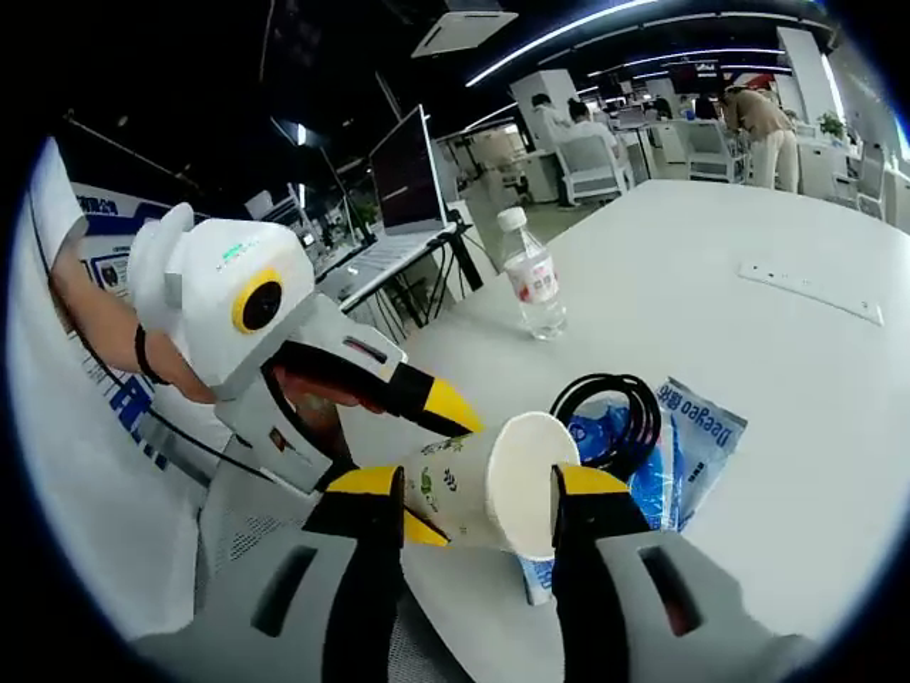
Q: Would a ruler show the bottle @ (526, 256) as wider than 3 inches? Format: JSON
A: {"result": false}
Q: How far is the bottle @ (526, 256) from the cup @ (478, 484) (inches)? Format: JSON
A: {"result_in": 11.2}
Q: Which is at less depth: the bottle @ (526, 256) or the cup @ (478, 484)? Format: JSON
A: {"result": "cup"}
